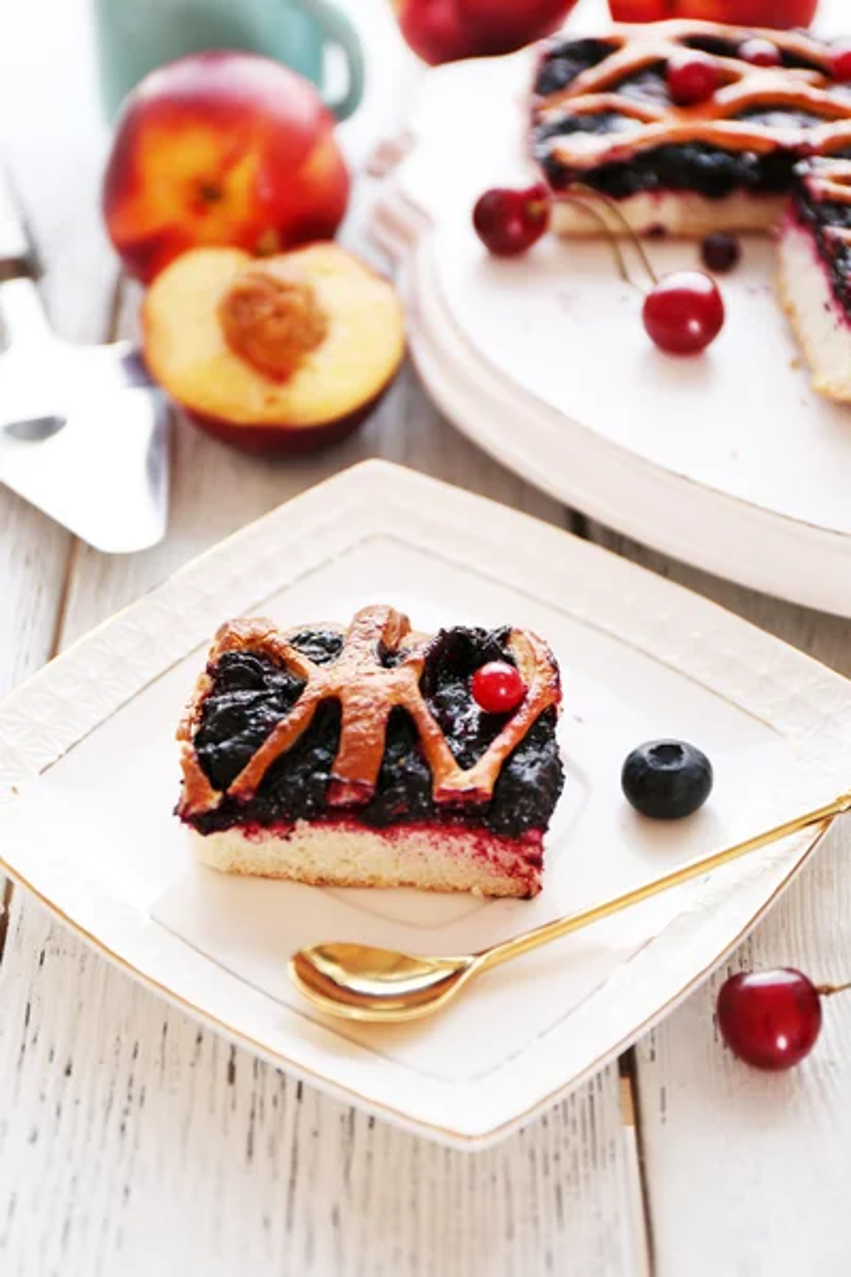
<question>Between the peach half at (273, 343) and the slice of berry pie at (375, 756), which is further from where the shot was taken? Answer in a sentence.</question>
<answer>The peach half is the more distant one.</answer>
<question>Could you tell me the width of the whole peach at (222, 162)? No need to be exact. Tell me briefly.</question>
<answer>Probably around 3 inches.</answer>
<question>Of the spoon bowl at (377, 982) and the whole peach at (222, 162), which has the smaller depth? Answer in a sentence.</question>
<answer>The spoon bowl is in front.</answer>
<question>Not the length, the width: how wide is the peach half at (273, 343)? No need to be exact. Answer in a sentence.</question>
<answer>I'd put it at 3 inches.</answer>
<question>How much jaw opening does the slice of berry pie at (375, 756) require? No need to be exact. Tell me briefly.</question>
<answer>Maybe 3 inches.</answer>
